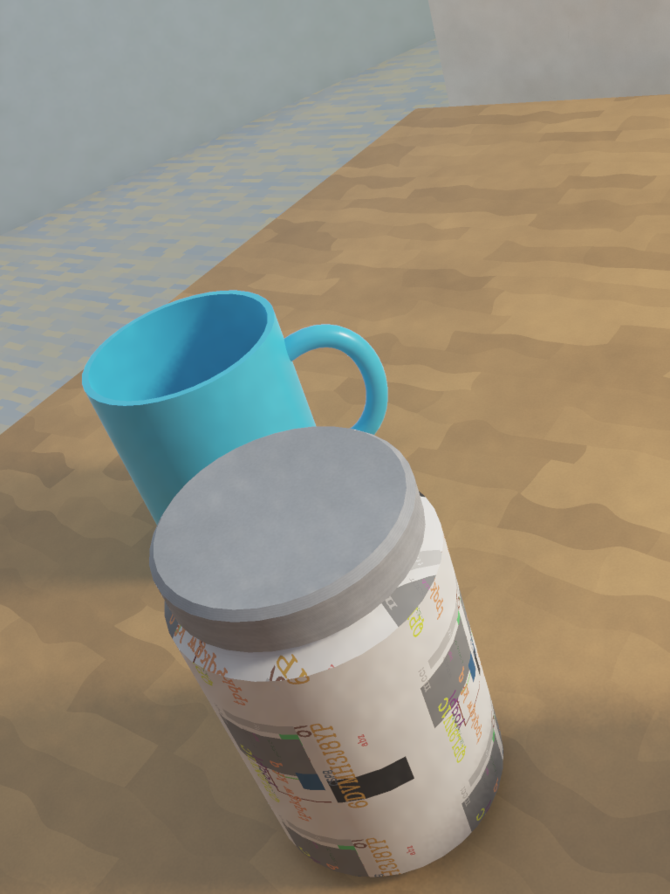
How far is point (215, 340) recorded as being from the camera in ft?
1.387

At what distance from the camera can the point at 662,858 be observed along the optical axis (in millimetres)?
258

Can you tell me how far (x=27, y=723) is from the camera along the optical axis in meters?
0.368

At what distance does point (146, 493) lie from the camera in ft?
1.274

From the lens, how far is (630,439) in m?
0.400

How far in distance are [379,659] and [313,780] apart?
47mm

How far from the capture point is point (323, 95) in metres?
3.713

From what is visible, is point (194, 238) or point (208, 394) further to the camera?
point (194, 238)

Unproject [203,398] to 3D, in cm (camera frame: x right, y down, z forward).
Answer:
(-5.0, -1.9, 34.7)

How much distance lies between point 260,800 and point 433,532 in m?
0.131

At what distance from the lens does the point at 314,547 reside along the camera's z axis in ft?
0.720

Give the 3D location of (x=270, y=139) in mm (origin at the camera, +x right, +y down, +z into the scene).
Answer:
(-244, -1168, 3449)

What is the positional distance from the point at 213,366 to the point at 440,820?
241 millimetres

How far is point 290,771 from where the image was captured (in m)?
0.242

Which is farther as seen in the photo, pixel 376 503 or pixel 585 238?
pixel 585 238

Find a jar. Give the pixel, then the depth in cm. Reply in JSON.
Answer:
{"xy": [333, 645], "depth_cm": 21.6}

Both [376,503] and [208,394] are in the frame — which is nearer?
[376,503]

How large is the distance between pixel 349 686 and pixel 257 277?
464 mm
